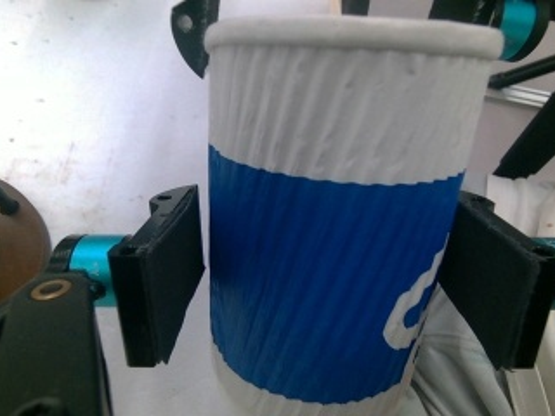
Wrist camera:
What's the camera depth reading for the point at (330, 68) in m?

The camera is 0.055 metres from the point at (330, 68).

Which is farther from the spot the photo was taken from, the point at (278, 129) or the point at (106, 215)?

the point at (106, 215)

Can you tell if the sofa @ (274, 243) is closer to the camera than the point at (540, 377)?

There isn't a sofa in this view.

